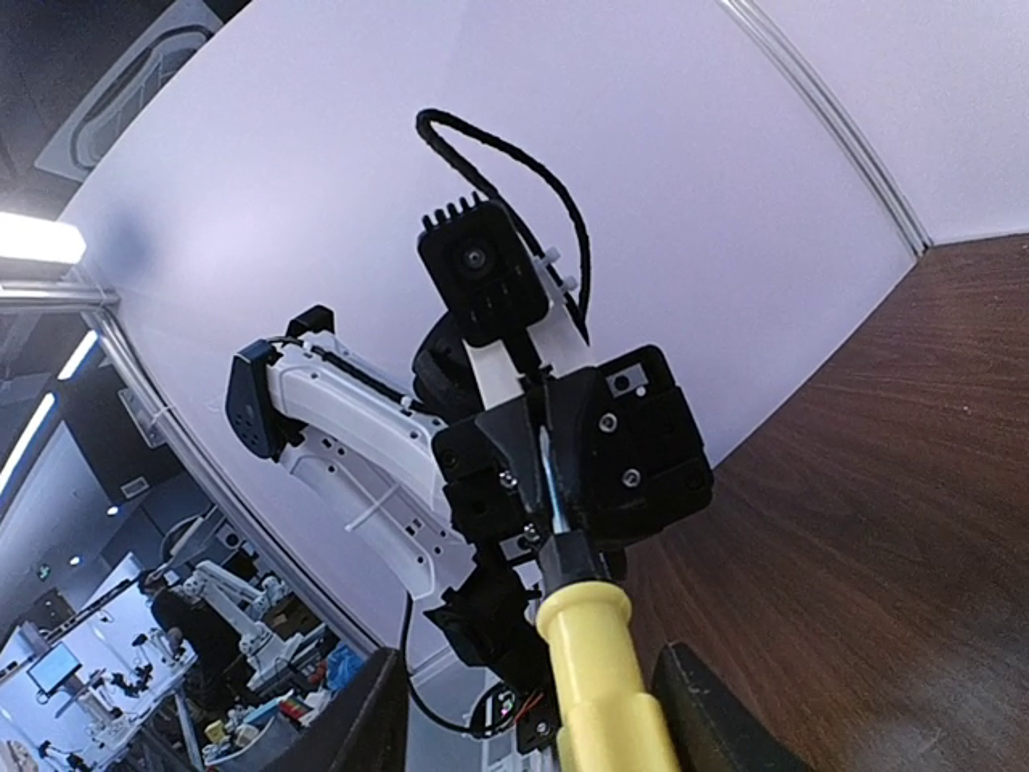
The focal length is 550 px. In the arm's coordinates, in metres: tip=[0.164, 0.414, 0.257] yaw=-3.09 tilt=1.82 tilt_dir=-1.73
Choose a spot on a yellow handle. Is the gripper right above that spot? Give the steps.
Yellow handle: pixel (598, 676)
Going straight down, the gripper lands: below the picture
Error right in the picture ≈ 0.013 m
Error up in the picture ≈ -0.011 m (measured parallel to the ground, though from here the point appears above the landing spot)
Picture right, in the arm's axes = (cos(yaw), sin(yaw)) = (cos(-3.09), sin(-3.09)) = (-0.999, -0.052)
Picture up, in the arm's axes = (-sin(yaw), cos(yaw)) = (0.052, -0.999)
Move = error right × picture right + error up × picture up = 0.013 × (-0.999, -0.052) + (-0.011) × (0.052, -0.999) = (-0.014, 0.010) m
New position = tip + move = (0.164, 0.414) + (-0.014, 0.010) = (0.150, 0.424) m
Distance to move = √((-0.014)² + 0.010²) = 0.017 m
Lined up (within 0.02 m)? 0.017 < 0.02, so yes
